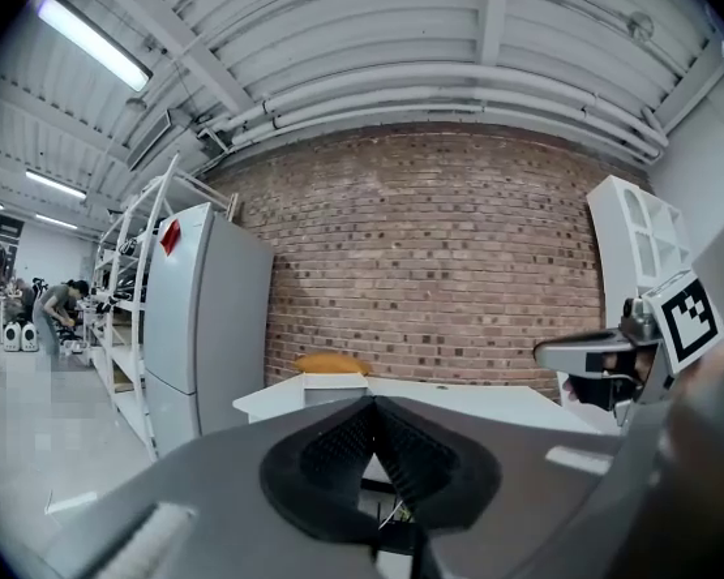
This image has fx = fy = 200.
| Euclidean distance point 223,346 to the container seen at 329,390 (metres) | 0.62 |
